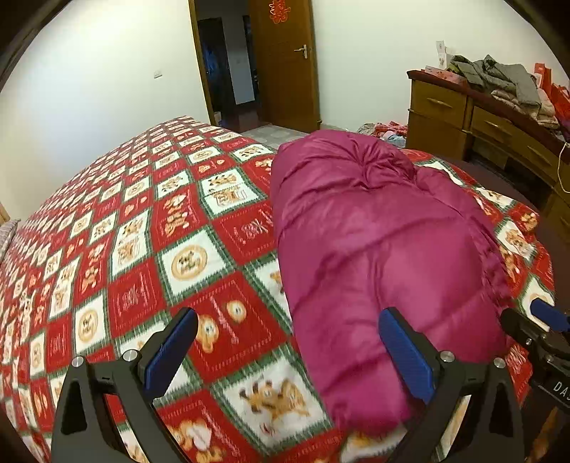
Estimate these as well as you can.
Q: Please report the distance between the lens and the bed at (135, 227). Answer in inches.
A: Estimated at 12.9 in.
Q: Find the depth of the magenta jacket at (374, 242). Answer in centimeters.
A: The magenta jacket at (374, 242) sits about 13.3 cm away.
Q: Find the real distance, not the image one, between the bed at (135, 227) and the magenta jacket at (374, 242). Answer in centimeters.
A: I get 38.5 cm.
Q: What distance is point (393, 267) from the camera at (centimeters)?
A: Approximately 11.9 cm.
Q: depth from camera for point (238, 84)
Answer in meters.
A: Point (238, 84) sits about 3.207 m away.
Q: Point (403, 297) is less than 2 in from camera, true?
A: No.
